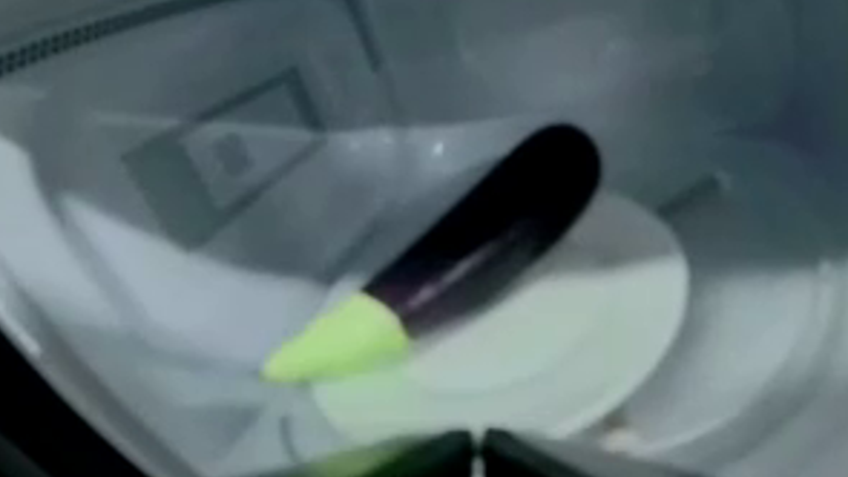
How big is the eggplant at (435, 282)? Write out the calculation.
Real size ≈ 14.2 cm
Endpoints: (324, 377), (593, 148)
Apparent size = √((593 − 324)² + (377 − 148)²) = 353 px
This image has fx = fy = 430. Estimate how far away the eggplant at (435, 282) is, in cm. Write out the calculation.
Distance from the camera = focal length × real size / apparent size = 430 × 14.2 / 353 = 17.3 cm
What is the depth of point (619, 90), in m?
0.266
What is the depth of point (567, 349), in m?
0.140
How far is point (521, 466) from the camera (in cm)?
8.2
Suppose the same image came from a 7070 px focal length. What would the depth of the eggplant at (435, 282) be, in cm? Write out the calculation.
Distance from the camera = focal length × real size / apparent size = 7070 × 14.2 / 353 = 284.4 cm
